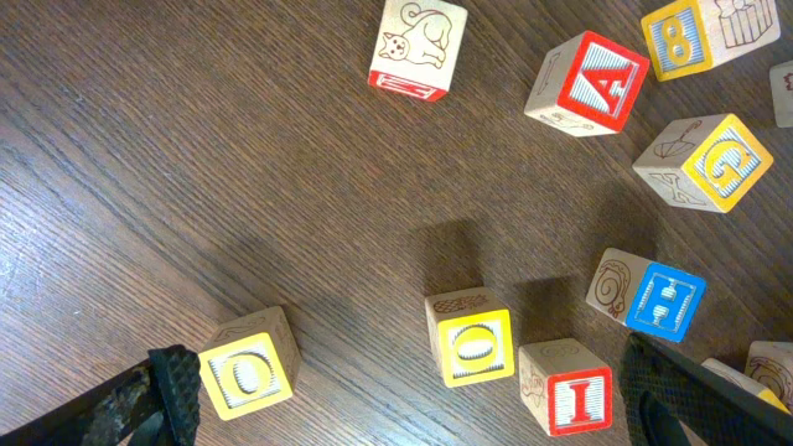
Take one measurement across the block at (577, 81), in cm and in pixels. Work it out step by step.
Actual size: about 4.2 cm
Edge pixels: (542, 65), (632, 106)
Size in the image = sqrt((632 - 542)^2 + (106 - 65)^2) = 99 px
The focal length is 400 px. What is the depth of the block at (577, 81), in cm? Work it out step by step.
Distance from the camera = focal length * actual size / size in the image = 400 * 4.2 / 99 = 17.0 cm
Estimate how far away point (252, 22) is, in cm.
17.2
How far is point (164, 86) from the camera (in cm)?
17.1
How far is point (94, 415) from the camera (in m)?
0.063
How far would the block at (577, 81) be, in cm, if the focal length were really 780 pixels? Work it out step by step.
Distance from the camera = focal length * actual size / size in the image = 780 * 4.2 / 99 = 33.1 cm
